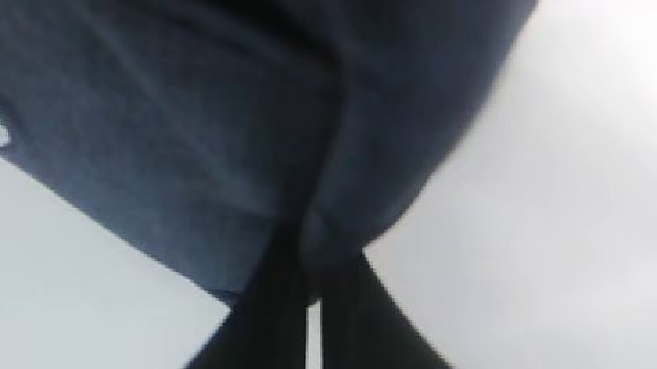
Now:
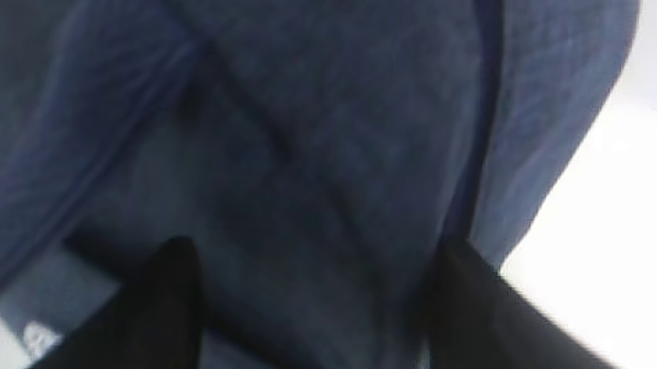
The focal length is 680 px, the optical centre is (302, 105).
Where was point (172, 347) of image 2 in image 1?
on the gripper
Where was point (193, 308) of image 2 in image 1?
on the gripper
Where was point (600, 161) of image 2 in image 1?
out of view
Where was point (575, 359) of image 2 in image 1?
on the gripper
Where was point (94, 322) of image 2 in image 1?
on the gripper
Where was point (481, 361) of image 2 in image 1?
on the gripper
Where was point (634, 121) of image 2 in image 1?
out of view
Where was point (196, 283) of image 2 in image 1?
on the gripper
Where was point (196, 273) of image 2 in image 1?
on the gripper
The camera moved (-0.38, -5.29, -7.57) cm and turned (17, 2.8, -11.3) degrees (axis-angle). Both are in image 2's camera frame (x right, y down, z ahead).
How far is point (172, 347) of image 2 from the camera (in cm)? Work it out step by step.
In image 1: it moves with the camera, so can't triangulate
Estimated depth: about 9.8 cm
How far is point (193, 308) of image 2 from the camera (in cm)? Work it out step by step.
In image 1: it moves with the camera, so can't triangulate
Estimated depth: about 10.9 cm
